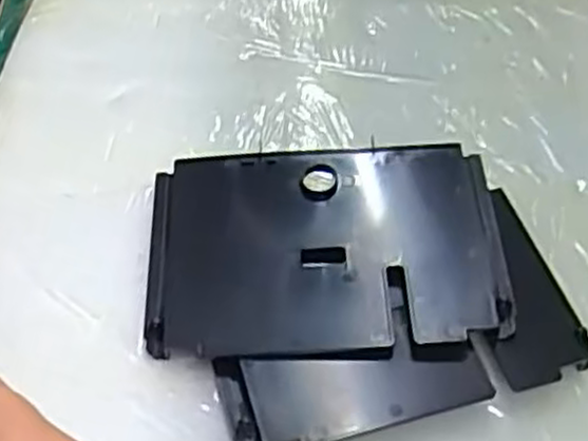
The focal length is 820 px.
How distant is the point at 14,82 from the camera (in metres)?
0.537

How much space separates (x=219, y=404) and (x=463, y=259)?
0.143m

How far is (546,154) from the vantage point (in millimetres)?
501

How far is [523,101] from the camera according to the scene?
1.713 feet

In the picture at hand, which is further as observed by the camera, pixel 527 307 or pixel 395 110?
pixel 395 110

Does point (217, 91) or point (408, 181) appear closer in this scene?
point (408, 181)

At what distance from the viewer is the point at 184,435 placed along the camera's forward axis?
393 millimetres

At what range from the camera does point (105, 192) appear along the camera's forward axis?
483 mm

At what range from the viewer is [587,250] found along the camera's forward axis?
0.458 metres

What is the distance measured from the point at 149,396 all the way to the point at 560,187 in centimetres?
26.2

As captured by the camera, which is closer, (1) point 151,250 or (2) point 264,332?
(2) point 264,332

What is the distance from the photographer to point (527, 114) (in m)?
0.518

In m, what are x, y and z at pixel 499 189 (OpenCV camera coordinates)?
(0.120, -0.018, 0.480)

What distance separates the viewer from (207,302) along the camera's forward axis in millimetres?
416

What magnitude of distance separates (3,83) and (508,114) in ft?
1.068

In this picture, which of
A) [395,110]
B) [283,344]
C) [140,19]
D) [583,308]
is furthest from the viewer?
[140,19]

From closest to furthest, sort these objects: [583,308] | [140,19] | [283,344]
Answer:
1. [283,344]
2. [583,308]
3. [140,19]

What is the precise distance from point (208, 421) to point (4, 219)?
171mm

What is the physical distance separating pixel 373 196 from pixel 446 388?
0.381 ft

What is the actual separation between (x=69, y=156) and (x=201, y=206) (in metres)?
0.101

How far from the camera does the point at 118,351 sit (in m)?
0.420

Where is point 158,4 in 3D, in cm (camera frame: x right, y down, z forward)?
(-9.5, -15.1, 57.7)

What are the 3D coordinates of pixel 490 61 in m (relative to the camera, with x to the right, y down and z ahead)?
(0.130, -0.105, 0.546)
